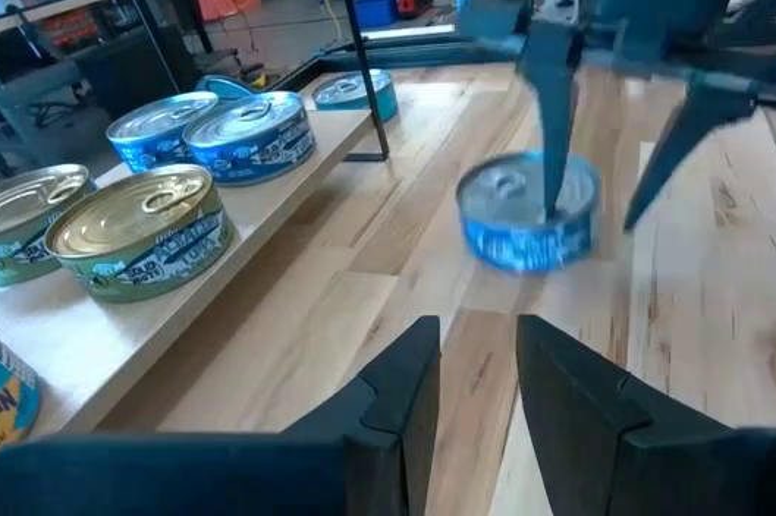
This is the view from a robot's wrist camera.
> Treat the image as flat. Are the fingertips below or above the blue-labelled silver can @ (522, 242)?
below
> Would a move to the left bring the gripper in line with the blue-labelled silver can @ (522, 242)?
no
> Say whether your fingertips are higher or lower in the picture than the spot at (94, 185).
lower
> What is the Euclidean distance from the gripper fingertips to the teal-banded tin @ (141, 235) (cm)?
19.7 centimeters
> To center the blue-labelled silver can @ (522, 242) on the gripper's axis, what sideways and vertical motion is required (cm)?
right 3.5 centimeters; down 2.7 centimeters
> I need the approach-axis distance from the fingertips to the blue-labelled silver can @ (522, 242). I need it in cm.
15.2 centimeters
